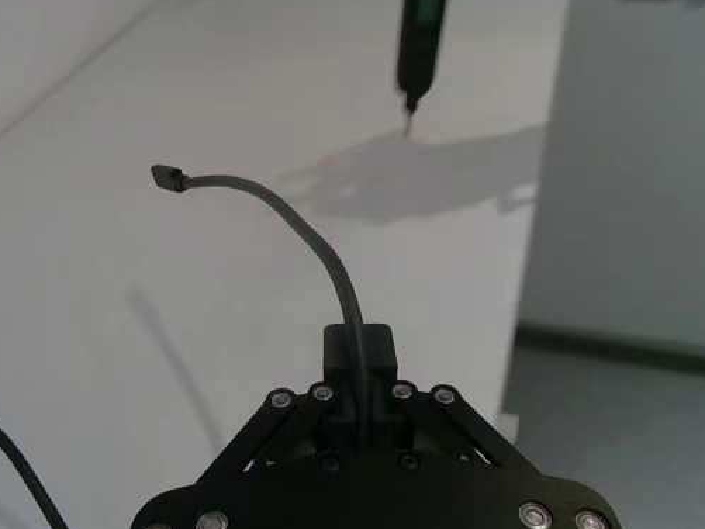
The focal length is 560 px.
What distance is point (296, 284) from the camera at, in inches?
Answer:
Depth: 13.6 in.
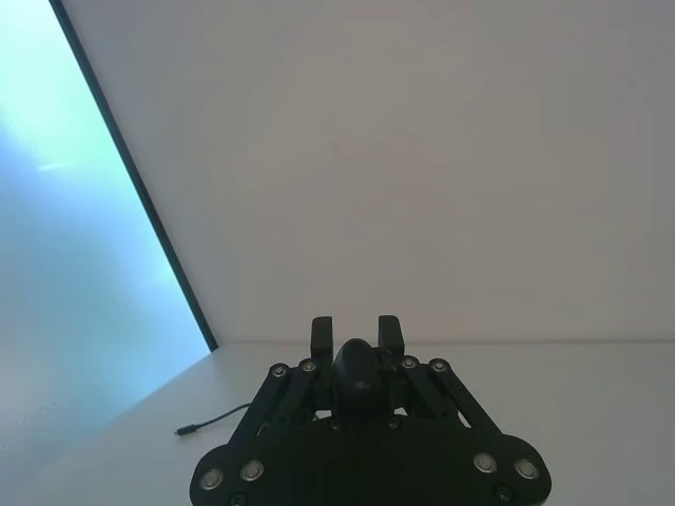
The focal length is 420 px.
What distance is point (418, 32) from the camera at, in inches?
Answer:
Depth: 21.4 in.
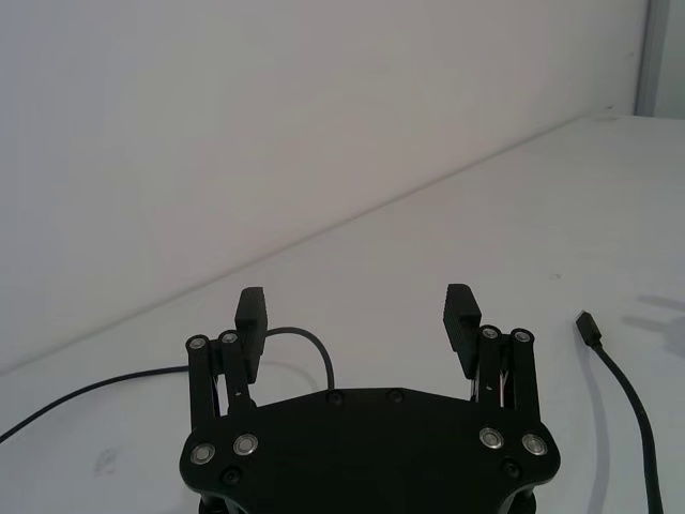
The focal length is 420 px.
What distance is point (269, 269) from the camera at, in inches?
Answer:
Depth: 22.3 in.
